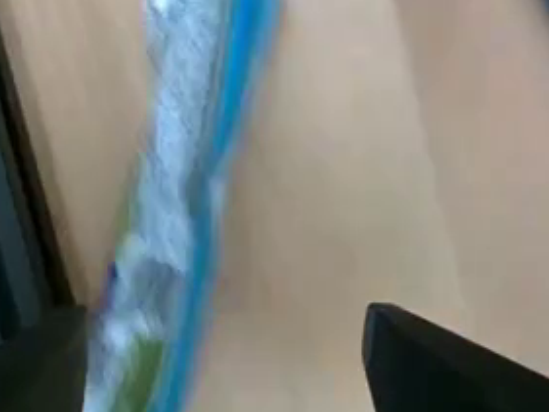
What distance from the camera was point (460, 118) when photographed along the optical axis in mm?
166

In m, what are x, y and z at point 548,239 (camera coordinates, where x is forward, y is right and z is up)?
(0.167, 0.064, -0.008)

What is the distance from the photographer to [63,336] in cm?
8.8

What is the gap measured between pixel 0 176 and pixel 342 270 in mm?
92

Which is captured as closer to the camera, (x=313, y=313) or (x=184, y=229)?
(x=184, y=229)

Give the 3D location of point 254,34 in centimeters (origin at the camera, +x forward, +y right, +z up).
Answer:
(15.0, -0.5, 4.0)

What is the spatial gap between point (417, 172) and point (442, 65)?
0.027m

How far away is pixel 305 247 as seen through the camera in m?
0.168

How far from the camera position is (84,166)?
167mm

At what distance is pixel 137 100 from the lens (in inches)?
6.55

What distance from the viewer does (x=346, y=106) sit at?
16.6cm

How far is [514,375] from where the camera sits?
0.274 ft

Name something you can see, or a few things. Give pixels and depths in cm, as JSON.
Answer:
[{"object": "silver-blue bar", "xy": [176, 206], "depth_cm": 13.9}]

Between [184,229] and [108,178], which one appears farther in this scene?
[108,178]

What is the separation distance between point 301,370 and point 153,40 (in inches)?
3.61

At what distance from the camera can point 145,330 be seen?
140mm

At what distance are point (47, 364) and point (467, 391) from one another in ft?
0.171
